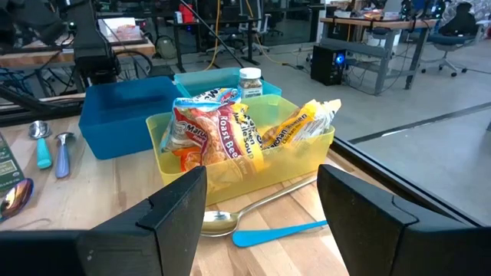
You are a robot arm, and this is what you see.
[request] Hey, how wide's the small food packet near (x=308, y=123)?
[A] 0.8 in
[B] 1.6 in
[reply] B
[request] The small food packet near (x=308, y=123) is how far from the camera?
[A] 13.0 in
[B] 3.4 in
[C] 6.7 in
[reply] A
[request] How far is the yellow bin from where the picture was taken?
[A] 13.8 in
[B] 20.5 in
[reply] A
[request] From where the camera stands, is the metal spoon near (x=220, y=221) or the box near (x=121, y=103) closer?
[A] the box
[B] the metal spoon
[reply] B
